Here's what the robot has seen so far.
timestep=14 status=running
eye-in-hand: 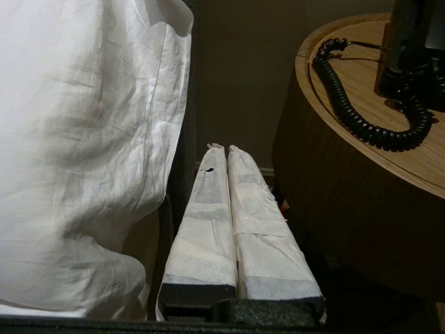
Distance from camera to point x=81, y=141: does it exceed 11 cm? yes
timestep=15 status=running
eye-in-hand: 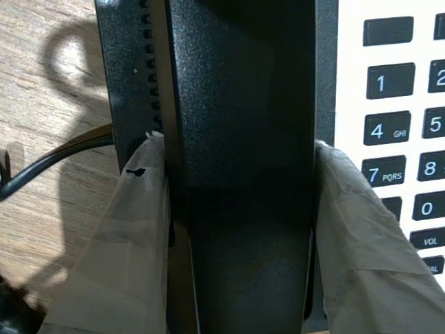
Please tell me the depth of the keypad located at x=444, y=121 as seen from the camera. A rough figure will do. 16 cm
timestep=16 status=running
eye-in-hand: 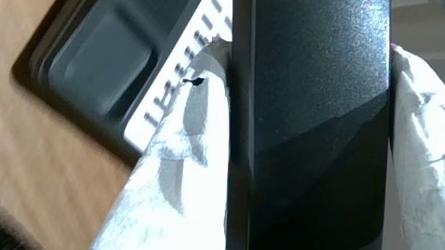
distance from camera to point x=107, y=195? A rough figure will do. 37 cm
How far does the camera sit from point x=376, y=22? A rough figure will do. 12 cm
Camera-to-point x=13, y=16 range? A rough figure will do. 29 cm
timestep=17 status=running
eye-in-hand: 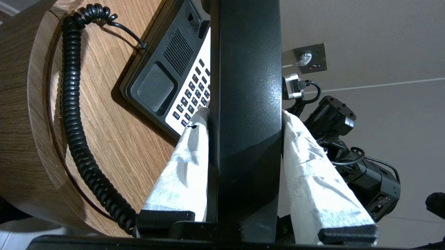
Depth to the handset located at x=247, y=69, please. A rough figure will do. 10 cm
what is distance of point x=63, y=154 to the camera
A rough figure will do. 23 cm
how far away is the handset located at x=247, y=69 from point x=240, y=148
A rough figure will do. 3 cm
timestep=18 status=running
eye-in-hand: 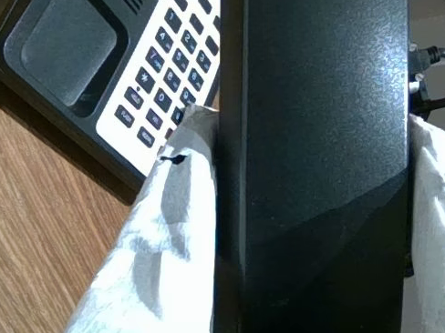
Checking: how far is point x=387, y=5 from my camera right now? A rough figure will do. 10 cm
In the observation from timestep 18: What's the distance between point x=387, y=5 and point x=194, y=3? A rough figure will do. 30 cm
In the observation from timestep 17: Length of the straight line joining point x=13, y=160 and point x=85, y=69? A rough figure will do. 12 cm
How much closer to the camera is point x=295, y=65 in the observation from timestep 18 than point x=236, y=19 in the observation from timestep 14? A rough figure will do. 51 cm
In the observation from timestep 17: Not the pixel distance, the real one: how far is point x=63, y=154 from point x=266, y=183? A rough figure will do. 22 cm
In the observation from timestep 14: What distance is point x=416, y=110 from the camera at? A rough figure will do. 32 cm
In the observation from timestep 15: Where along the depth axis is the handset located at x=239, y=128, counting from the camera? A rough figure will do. 12 cm
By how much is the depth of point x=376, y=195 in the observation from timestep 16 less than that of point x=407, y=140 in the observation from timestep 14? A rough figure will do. 17 cm
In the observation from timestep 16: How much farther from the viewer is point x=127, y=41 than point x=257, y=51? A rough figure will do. 21 cm
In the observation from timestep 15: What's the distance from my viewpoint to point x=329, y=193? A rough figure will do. 12 cm
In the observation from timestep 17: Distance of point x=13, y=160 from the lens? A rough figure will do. 23 cm
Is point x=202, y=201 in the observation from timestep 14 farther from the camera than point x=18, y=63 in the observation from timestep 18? no
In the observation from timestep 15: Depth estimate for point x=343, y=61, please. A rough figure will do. 14 cm
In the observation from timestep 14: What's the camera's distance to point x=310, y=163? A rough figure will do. 35 cm
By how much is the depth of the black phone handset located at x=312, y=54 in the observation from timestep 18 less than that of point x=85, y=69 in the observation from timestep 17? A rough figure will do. 16 cm
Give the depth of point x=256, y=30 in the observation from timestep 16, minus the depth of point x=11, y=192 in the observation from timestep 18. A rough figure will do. -21 cm
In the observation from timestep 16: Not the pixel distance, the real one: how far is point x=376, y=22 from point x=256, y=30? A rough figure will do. 3 cm
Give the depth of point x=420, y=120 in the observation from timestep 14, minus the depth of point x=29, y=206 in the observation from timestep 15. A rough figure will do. 13 cm
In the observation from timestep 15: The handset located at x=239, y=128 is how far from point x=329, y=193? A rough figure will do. 3 cm
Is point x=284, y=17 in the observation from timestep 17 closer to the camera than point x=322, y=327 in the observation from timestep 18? no
